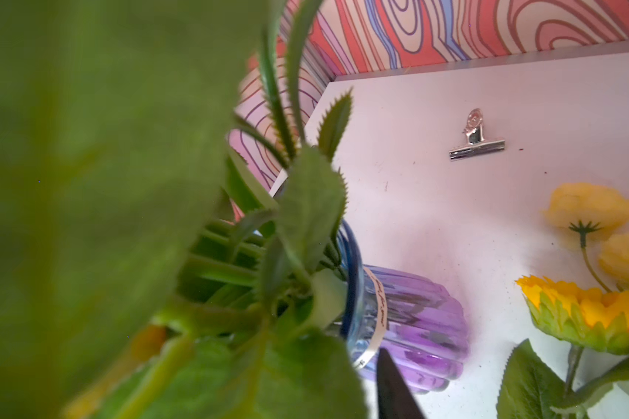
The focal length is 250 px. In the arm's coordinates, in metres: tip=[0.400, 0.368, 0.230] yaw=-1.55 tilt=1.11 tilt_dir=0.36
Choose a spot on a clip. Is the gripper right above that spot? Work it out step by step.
Clip: pixel (475, 142)
Where the gripper would land: (462, 375)
Offset right in the image ≈ 0.075 m
Offset up in the image ≈ 0.250 m
Image right, in the arm's axes = (cos(yaw), sin(yaw)) = (cos(-1.55), sin(-1.55)) = (0.021, -1.000)
Image up, in the arm's axes = (-sin(yaw), cos(yaw)) = (1.000, 0.021)
Move = offset right × image right + offset up × image up = 0.075 × (0.021, -1.000) + 0.250 × (1.000, 0.021) = (0.252, -0.070) m
Target = tip + move = (0.400, 0.368) + (0.252, -0.070) = (0.652, 0.298) m
Distance to move = √(0.252² + (-0.070)²) = 0.262 m
Lined up (within 0.02 m)? 0.262 ≥ 0.02, so no
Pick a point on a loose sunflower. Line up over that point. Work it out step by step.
Loose sunflower: pixel (590, 310)
Where the gripper would land: (462, 375)
Offset right in the image ≈ 0.103 m
Offset up in the image ≈ 0.035 m
Image right, in the arm's axes = (cos(yaw), sin(yaw)) = (cos(-1.55), sin(-1.55)) = (0.021, -1.000)
Image up, in the arm's axes = (-sin(yaw), cos(yaw)) = (1.000, 0.021)
Move = offset right × image right + offset up × image up = 0.103 × (0.021, -1.000) + 0.035 × (1.000, 0.021) = (0.037, -0.102) m
Target = tip + move = (0.400, 0.368) + (0.037, -0.102) = (0.437, 0.266) m
Distance to move = √(0.037² + (-0.102)²) = 0.109 m
Already lined up (within 0.02 m)? 0.109 ≥ 0.02, so no
